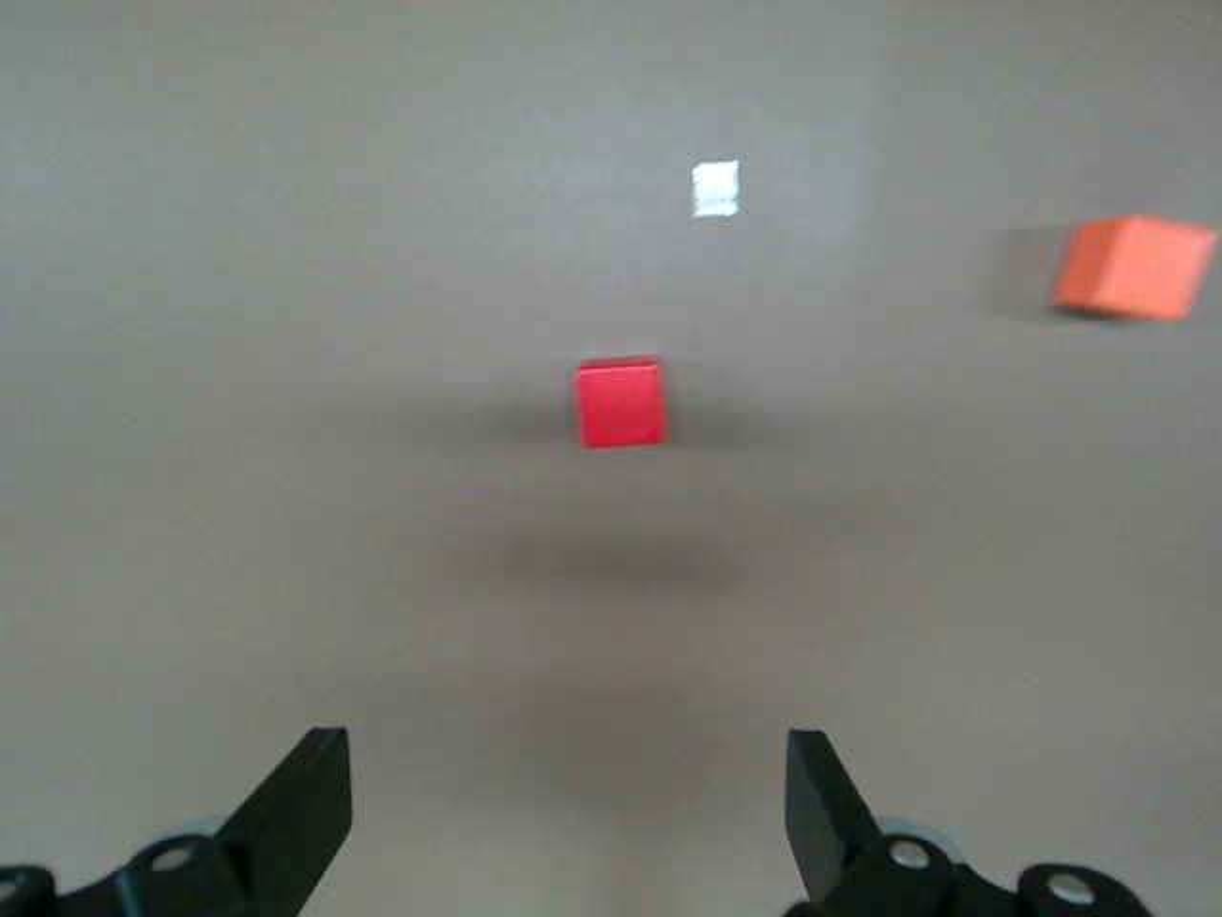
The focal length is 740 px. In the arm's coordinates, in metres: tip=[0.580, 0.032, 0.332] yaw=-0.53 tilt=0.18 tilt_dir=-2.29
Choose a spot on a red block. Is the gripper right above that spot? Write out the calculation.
Red block: pixel (621, 402)
Where the gripper would land: (615, 445)
Error right in the image ~ 0.005 m
Error up in the image ~ 0.026 m
Image right, in the arm's axes = (cos(yaw), sin(yaw)) = (cos(-0.53), sin(-0.53)) = (0.863, -0.506)
Image up, in the arm's axes = (-sin(yaw), cos(yaw)) = (0.506, 0.863)
Move = error right * image right + error up * image up = 0.005 * (0.863, -0.506) + 0.026 * (0.506, 0.863) = (0.017, 0.020) m
Goal = tip + move = (0.580, 0.032) + (0.017, 0.020) = (0.597, 0.052) m
Length of the move = sqrt(0.017**2 + 0.020**2) = 0.026 m
Lined up (within 0.02 m)? 0.026 >= 0.02, so no
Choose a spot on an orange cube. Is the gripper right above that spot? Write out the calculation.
Orange cube: pixel (1131, 266)
Where the gripper would land: (615, 445)
Error right in the image ~ 0.289 m
Error up in the image ~ 0.099 m
Image right, in the arm's axes = (cos(yaw), sin(yaw)) = (cos(-0.53), sin(-0.53)) = (0.863, -0.506)
Image up, in the arm's axes = (-sin(yaw), cos(yaw)) = (0.506, 0.863)
Move = error right * image right + error up * image up = 0.289 * (0.863, -0.506) + 0.099 * (0.506, 0.863) = (0.300, -0.061) m
Goal = tip + move = (0.580, 0.032) + (0.300, -0.061) = (0.880, -0.029) m
Length of the move = sqrt(0.300**2 + (-0.061)**2) = 0.306 m
Lined up (within 0.02 m)? 0.306 >= 0.02, so no
